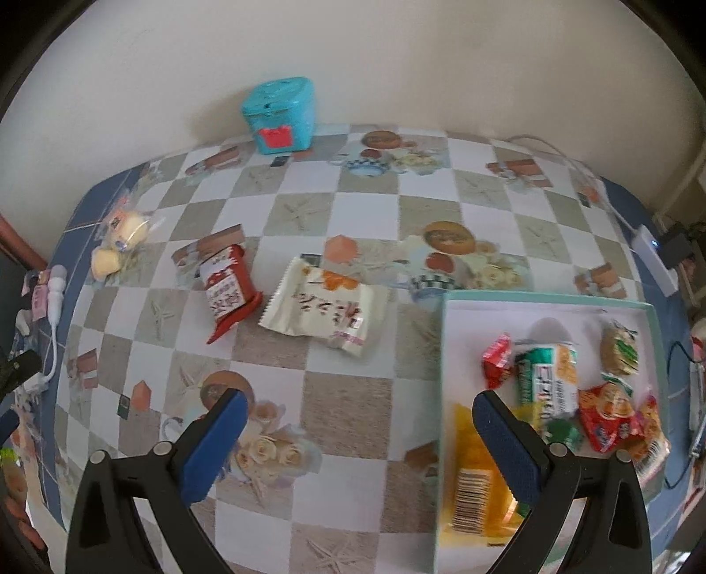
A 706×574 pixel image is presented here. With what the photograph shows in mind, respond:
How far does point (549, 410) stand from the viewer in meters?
0.151

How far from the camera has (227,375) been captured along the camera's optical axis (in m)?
0.201

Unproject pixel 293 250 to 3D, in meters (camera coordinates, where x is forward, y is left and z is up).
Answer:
(0.242, 0.059, 0.056)

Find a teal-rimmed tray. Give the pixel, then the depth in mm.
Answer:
(547, 298), 190 mm

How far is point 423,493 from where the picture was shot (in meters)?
0.162

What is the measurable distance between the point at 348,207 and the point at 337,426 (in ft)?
0.663

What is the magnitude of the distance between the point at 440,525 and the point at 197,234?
34.9cm

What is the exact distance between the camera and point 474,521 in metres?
0.116

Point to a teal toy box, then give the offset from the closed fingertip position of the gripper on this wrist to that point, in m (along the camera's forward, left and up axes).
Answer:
(279, 115), offset (0.112, 0.090, 0.260)

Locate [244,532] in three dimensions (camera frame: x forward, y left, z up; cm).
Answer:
(14.9, 9.1, -17.7)

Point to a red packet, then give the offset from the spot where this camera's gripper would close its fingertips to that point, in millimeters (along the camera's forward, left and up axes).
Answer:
(227, 289), offset (74, 107, 54)

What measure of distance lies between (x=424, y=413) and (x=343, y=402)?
6.0cm

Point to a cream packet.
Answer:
(326, 306)

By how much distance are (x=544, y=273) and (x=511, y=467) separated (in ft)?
0.743

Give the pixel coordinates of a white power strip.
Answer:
(655,256)

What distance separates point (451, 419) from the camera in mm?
170

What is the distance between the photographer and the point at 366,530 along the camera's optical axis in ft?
0.500

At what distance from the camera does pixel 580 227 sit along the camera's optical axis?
0.248 meters

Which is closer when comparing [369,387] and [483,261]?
[369,387]

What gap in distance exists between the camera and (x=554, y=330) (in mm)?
199

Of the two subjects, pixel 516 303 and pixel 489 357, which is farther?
pixel 516 303

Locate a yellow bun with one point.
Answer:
[121, 232]

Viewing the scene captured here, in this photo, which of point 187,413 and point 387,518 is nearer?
point 387,518
